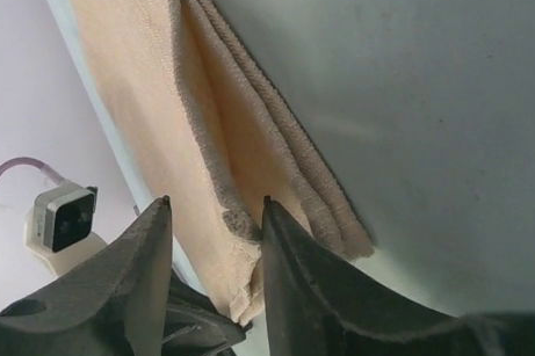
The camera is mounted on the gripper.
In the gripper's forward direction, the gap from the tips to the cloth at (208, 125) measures 3 cm.
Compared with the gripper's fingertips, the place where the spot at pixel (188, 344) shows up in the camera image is lower.
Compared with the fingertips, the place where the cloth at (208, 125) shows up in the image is higher.
